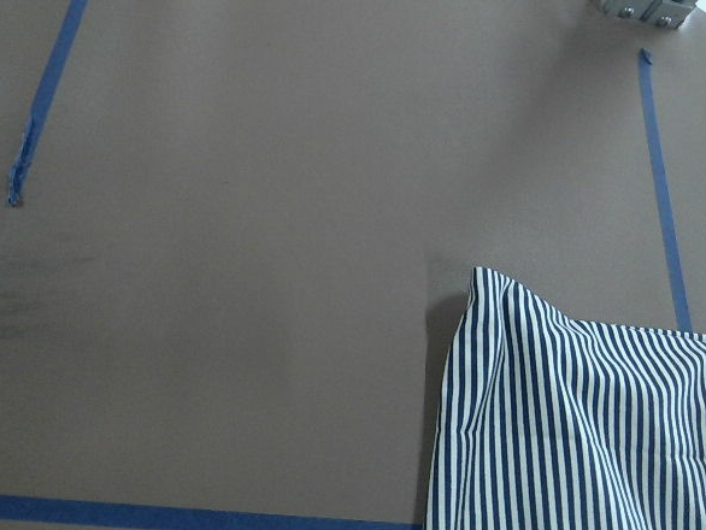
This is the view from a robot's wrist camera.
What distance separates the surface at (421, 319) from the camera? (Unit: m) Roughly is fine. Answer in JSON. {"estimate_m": 0.32}
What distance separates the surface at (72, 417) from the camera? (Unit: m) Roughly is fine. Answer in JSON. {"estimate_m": 0.27}
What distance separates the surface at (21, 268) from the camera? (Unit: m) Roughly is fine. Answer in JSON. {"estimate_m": 0.29}
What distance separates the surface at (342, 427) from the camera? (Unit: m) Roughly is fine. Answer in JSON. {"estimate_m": 0.29}
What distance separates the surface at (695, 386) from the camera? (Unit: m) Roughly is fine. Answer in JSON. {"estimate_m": 0.32}
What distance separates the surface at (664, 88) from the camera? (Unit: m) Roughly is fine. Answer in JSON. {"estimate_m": 0.41}
